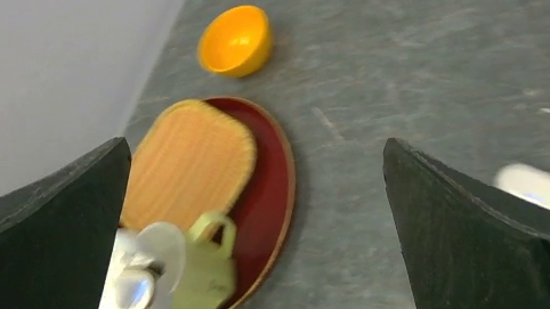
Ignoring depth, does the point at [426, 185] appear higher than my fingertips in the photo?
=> No.
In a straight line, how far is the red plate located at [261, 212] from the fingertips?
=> I'd put it at 40.5 centimetres.
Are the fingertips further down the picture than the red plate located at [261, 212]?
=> No.
